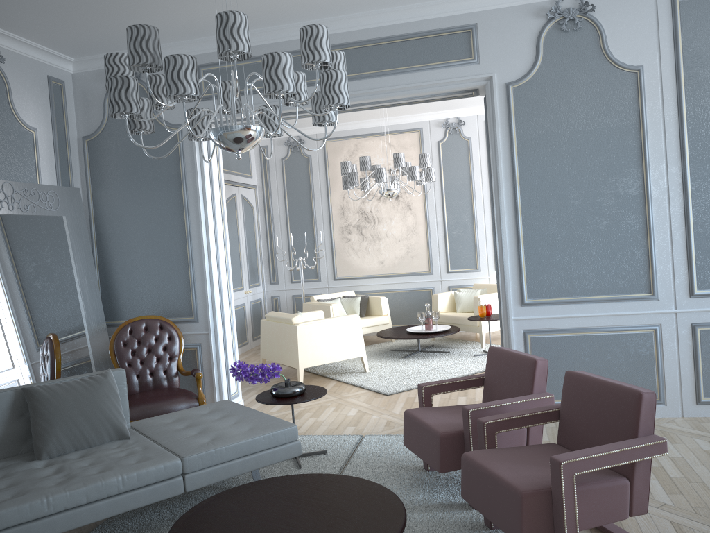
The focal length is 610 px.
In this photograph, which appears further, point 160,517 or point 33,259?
point 33,259

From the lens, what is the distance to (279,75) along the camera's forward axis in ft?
7.03

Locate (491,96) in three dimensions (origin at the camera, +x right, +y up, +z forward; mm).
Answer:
(888, 1035, 3988)

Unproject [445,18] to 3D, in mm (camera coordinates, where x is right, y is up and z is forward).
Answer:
(592, 1550, 4019)

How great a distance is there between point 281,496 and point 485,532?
0.85 metres

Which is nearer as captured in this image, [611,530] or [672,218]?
[611,530]

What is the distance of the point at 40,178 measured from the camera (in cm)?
420

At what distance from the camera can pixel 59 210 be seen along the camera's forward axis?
429cm

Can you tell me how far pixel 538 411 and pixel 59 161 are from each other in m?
3.65

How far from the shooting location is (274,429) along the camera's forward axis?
2982mm

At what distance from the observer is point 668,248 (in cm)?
379

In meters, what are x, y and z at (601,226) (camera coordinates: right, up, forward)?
(1.55, 0.18, 3.86)

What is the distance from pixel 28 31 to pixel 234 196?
11.8 feet

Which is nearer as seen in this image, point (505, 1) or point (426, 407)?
point (426, 407)

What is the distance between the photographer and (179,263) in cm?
450

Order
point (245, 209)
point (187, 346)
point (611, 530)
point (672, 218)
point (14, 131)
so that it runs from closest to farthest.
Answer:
point (611, 530)
point (672, 218)
point (14, 131)
point (187, 346)
point (245, 209)

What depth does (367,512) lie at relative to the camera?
2290 millimetres

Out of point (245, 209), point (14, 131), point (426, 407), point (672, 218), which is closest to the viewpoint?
point (426, 407)

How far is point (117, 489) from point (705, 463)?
9.16ft

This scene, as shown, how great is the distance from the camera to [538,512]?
209cm

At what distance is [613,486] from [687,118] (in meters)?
2.52

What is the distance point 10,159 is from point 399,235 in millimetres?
4765

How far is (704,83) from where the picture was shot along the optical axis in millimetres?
3707
